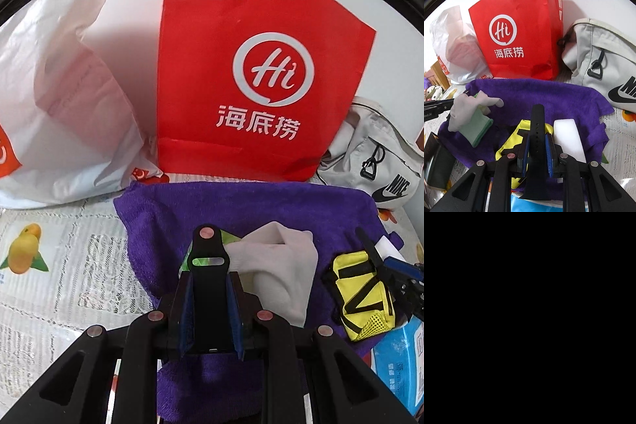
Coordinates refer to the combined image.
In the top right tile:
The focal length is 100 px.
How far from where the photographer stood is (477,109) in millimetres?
182

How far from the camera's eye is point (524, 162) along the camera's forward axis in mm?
71

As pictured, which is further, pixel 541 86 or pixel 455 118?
pixel 541 86

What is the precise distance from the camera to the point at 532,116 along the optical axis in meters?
0.142

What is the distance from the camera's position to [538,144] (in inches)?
4.51

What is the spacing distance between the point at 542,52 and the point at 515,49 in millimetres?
66

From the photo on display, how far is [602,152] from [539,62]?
0.757ft

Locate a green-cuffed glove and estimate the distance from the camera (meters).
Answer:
(476, 128), 0.177 meters

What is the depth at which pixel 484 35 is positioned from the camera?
0.677 feet

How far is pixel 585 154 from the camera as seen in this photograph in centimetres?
12.2

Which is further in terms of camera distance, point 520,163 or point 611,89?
point 611,89

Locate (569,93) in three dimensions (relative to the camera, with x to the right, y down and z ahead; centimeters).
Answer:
(8.2, -2.8, 19.9)

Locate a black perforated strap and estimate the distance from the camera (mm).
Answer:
[537,124], 134 mm

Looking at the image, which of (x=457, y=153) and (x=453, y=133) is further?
(x=453, y=133)

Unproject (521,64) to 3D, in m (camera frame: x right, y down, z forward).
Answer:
(-0.022, -0.105, 0.240)

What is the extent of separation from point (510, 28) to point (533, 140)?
22.6 cm

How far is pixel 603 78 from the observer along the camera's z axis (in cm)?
15.5

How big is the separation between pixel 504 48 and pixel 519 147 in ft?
0.767

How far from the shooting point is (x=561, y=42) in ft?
0.685
